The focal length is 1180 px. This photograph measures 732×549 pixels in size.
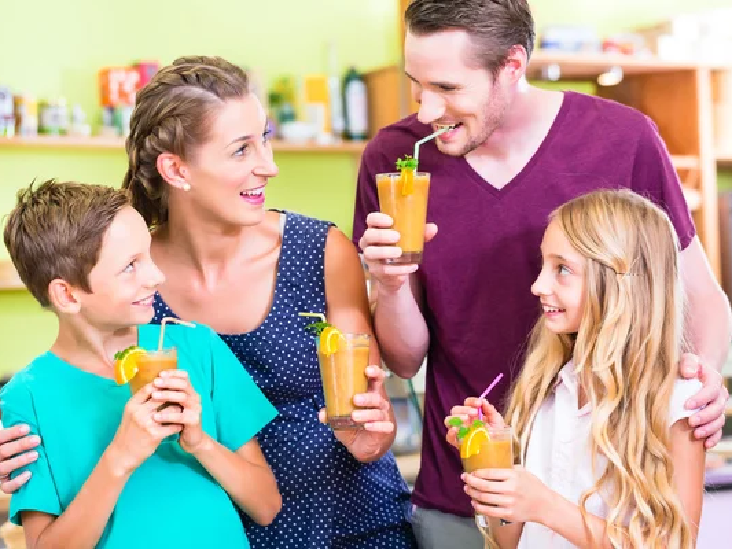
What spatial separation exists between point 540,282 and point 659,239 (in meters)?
0.26

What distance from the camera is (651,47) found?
622 cm

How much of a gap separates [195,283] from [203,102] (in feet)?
1.28

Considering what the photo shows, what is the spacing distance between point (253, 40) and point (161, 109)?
11.5 ft

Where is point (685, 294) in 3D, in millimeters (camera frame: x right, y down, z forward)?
(673, 42, 2475)

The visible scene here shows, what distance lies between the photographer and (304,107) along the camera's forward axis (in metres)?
5.66

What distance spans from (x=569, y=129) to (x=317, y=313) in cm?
67

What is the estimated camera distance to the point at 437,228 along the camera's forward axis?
2503 mm

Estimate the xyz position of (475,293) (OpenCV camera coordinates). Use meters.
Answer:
(0.24, 0.04, 2.54)

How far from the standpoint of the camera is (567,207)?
234cm

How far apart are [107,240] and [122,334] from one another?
0.20 metres

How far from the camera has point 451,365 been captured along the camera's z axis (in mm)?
2565

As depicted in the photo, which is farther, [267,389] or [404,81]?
[404,81]

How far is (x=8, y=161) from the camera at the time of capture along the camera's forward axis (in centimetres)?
527

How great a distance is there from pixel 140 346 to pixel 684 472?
104cm

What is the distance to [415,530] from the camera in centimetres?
256

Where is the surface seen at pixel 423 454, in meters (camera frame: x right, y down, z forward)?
(0.13, 0.40, 2.60)

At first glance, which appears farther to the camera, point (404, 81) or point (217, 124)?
point (404, 81)

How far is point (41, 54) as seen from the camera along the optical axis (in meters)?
5.35

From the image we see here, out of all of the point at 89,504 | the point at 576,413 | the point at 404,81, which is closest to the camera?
the point at 89,504

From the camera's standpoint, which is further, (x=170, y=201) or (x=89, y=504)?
(x=170, y=201)

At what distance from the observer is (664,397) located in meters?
2.23

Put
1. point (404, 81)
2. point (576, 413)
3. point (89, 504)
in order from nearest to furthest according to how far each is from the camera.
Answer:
point (89, 504)
point (576, 413)
point (404, 81)
